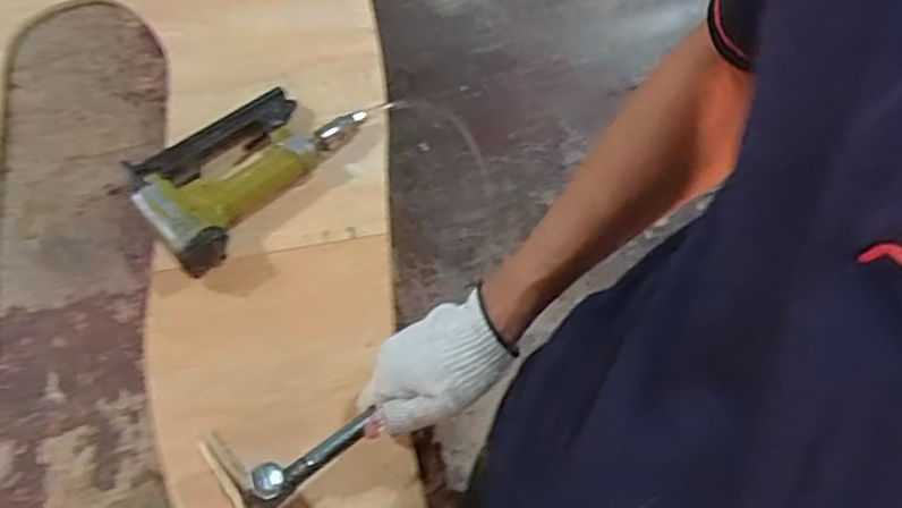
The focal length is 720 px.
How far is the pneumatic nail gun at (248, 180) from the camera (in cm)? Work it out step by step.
Endpoints: (176, 260), (379, 105)
True span ≈ 25.0 cm
Apparent span = √((379 - 176)² + (260 - 105)²) = 255 px
Distance from the camera = focal length · true span / apparent span = 720 · 25.0 / 255 = 70.6 cm
